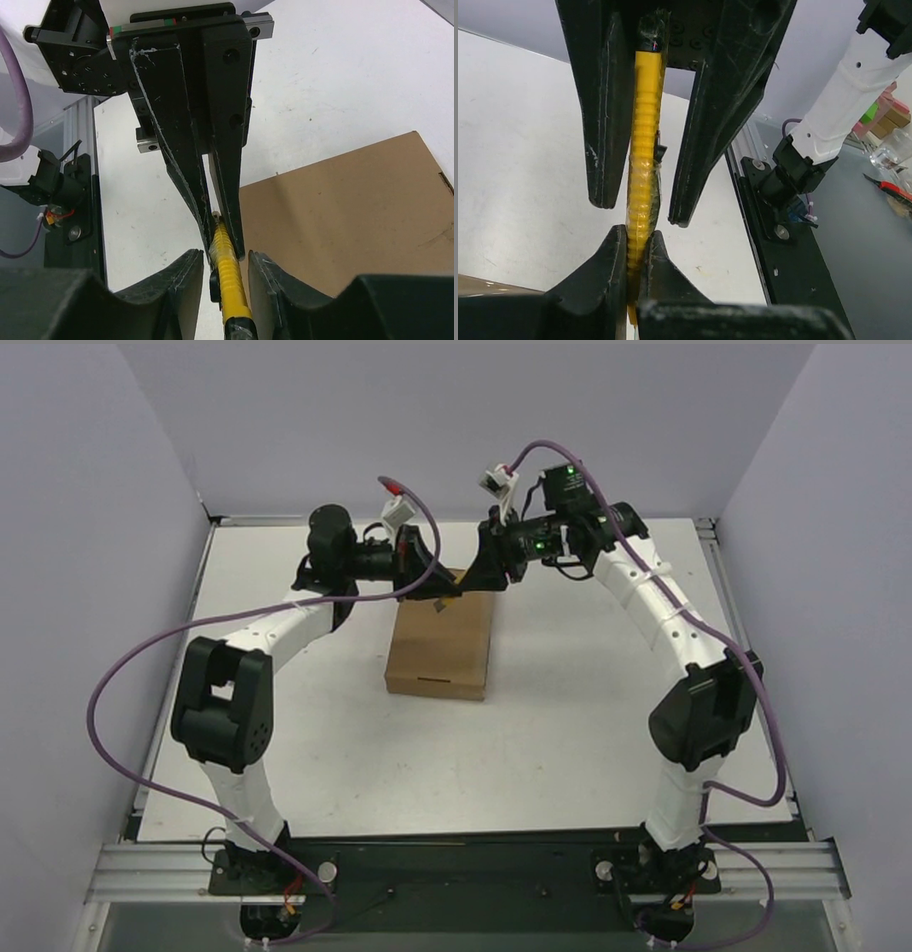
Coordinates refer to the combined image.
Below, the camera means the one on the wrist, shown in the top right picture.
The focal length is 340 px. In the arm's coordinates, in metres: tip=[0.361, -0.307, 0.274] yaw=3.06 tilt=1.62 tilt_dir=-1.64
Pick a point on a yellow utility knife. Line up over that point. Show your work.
Yellow utility knife: at (645, 135)
Going straight down, the gripper lands at: (637, 236)
Offset right in the image: about -0.014 m (as if seen from straight overhead; perspective puts the point's pixel right of the landing spot)
Offset up in the image: about 0.009 m
Image right, in the arm's axes = (cos(yaw), sin(yaw)) = (cos(3.06), sin(3.06)) = (-0.997, 0.082)
Image up, in the arm's axes = (-sin(yaw), cos(yaw)) = (-0.082, -0.997)
Move = offset right * image right + offset up * image up = -0.014 * (-0.997, 0.082) + 0.009 * (-0.082, -0.997) = (0.013, -0.010) m
Goal = tip + move = (0.361, -0.307) + (0.013, -0.010) = (0.374, -0.317) m
Distance to move = sqrt(0.013^2 + (-0.010)^2) = 0.016 m
Lined up before moving (within 0.02 m)? 0.016 < 0.02, so yes
